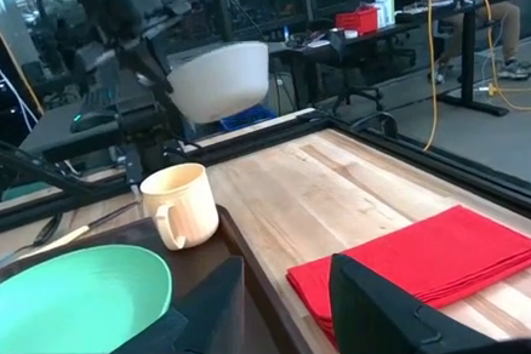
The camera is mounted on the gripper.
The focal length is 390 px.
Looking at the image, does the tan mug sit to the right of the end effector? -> No.
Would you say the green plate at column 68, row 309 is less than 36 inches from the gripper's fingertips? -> Yes.
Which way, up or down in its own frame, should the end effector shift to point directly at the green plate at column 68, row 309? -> Down.
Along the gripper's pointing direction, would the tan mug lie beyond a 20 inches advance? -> No.
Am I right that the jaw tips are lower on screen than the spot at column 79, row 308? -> No.
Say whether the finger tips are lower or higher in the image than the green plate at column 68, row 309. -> Higher.
